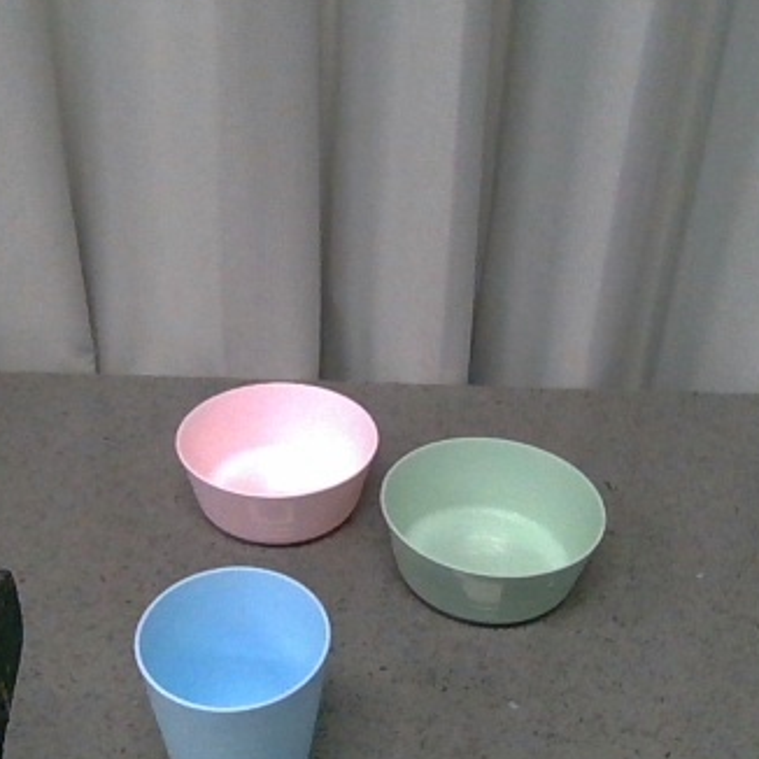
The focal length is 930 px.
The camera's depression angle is 30 degrees.
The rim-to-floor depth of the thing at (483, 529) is 1.8 inches.
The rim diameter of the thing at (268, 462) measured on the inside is 4.6 inches.
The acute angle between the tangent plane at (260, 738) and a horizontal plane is 82 degrees.
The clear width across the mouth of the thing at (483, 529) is 4.5 inches.
